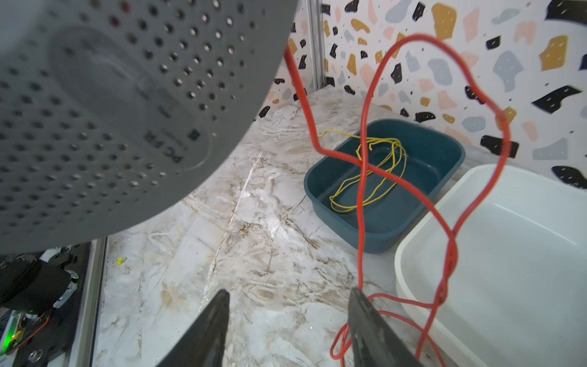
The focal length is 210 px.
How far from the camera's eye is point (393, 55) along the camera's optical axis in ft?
1.61

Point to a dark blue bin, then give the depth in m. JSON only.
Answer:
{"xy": [444, 149], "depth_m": 0.348}

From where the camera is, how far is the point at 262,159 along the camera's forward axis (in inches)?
19.83

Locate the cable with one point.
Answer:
(359, 222)

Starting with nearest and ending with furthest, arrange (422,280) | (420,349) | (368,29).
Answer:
1. (420,349)
2. (422,280)
3. (368,29)

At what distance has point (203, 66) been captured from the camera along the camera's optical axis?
63 mm

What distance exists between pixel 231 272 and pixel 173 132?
299mm

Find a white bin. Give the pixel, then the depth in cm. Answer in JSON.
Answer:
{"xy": [413, 248], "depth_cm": 25.9}

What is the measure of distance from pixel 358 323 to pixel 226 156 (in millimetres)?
79

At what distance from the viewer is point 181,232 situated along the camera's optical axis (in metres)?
0.40

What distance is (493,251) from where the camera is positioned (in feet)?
0.90

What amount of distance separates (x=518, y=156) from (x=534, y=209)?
0.15 metres

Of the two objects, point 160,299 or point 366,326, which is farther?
point 160,299

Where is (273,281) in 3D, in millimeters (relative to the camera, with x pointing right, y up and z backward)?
(-22, -138, -302)

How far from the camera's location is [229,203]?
42.5 centimetres

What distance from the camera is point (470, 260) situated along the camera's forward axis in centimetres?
27.1

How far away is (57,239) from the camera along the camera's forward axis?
7.8 cm

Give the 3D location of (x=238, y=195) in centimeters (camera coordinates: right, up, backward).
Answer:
(-10.5, -2.9, -43.5)

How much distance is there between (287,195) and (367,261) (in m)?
0.18

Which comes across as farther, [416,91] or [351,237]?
[416,91]
